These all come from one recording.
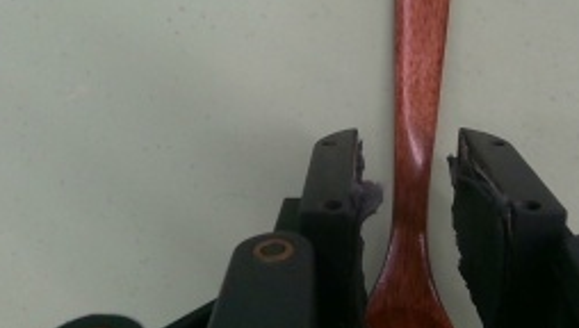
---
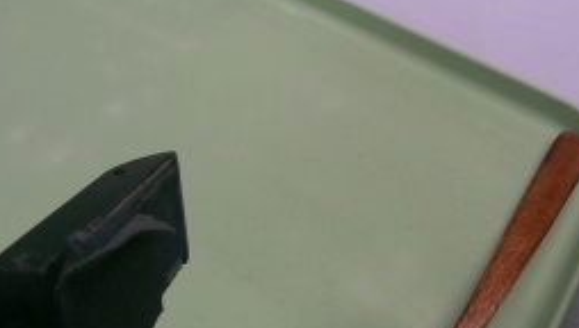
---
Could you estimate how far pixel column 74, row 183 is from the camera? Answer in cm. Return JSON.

{"answer_cm": 22.1}

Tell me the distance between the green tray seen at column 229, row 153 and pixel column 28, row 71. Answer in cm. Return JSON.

{"answer_cm": 11.9}

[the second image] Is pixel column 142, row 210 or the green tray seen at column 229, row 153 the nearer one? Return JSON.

{"answer": "pixel column 142, row 210"}

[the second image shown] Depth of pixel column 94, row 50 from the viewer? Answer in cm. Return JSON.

{"answer_cm": 26.5}

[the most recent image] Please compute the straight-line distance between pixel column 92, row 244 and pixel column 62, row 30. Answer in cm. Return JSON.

{"answer_cm": 24.1}

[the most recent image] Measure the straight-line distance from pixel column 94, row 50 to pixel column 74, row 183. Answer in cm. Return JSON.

{"answer_cm": 7.9}

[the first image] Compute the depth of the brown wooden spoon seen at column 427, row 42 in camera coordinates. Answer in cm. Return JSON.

{"answer_cm": 12.4}

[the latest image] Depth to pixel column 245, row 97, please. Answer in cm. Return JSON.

{"answer_cm": 23.4}

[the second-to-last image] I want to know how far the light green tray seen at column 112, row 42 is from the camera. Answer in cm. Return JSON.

{"answer_cm": 15.0}

